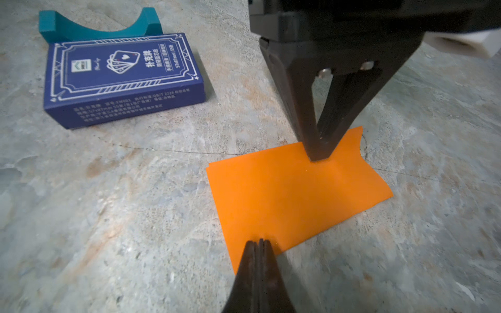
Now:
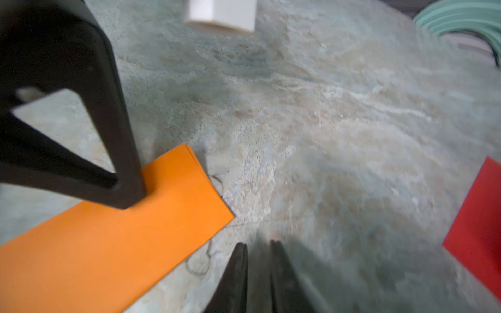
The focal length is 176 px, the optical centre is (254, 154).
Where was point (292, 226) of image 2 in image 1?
[423, 183]
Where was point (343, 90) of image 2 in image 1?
[450, 96]
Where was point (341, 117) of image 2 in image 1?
[451, 117]
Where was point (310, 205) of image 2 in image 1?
[435, 173]
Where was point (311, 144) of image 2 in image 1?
[429, 130]
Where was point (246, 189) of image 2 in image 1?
[384, 148]
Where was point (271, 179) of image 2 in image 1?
[401, 146]
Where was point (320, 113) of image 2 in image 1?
[433, 109]
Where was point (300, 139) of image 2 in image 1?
[419, 124]
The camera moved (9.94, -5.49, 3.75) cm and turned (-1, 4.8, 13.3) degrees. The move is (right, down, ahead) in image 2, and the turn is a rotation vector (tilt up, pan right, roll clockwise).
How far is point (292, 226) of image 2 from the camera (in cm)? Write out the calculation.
Same point in image 1: (423, 183)
Lens distortion: small
Without the rotation = (423, 183) rotated by (1, -4.8, -13.3) degrees = (398, 143)
Parallax in x = 398 - 292 = 106 px
Pixels from centre = 398 - 254 = 144 px
Depth = (focal length * move right - pixels from centre * move ahead) / parallax = (176 * 9.94 - 144 * 3.75) / 106 = (1749.44 - 540) / 106 = 1209.44 / 106 = 11.4 cm
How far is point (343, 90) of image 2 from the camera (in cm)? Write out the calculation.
Same point in image 1: (450, 96)
Lens distortion: small
Without the rotation = (450, 96) rotated by (1, -4.8, -13.3) degrees = (404, 58)
Parallax in x = 404 - 343 = 61 px
Pixels from centre = 404 - 254 = 150 px
Depth = (focal length * move right - pixels from centre * move ahead) / parallax = (176 * 9.94 - 150 * 3.75) / 61 = (1749.44 - 562.5) / 61 = 1186.94 / 61 = 19.5 cm
